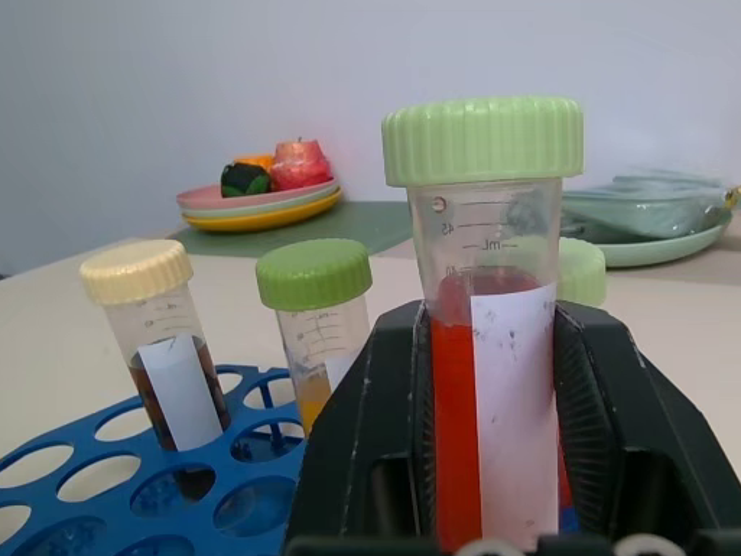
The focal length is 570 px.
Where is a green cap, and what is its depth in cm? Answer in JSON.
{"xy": [497, 139], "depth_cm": 7.9}
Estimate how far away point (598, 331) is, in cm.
8.6
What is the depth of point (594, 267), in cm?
12.6
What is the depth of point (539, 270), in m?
0.092
